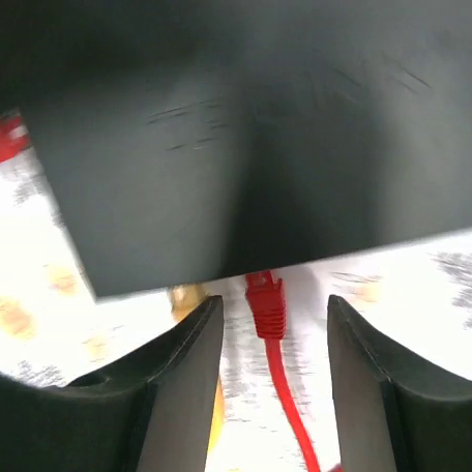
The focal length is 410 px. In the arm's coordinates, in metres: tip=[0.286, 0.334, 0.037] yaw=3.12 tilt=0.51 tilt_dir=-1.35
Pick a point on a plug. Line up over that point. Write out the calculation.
Plug: at (266, 308)
Where the gripper would land: (280, 285)
Offset right in the picture ~ -0.005 m
Offset up in the picture ~ -0.009 m
Picture right, in the arm's axes = (cos(yaw), sin(yaw)) = (cos(3.12), sin(3.12)) = (-1.000, 0.022)
Picture up, in the arm's axes = (-sin(yaw), cos(yaw)) = (-0.022, -1.000)
Move = offset right * picture right + offset up * picture up = -0.005 * (-1.000, 0.022) + (-0.009) * (-0.022, -1.000) = (0.005, 0.009) m
New position = tip + move = (0.286, 0.334) + (0.005, 0.009) = (0.291, 0.343) m
Distance to move = sqrt(0.005**2 + 0.009**2) = 0.010 m
Already lined up (within 0.02 m)? 0.010 < 0.02, so yes
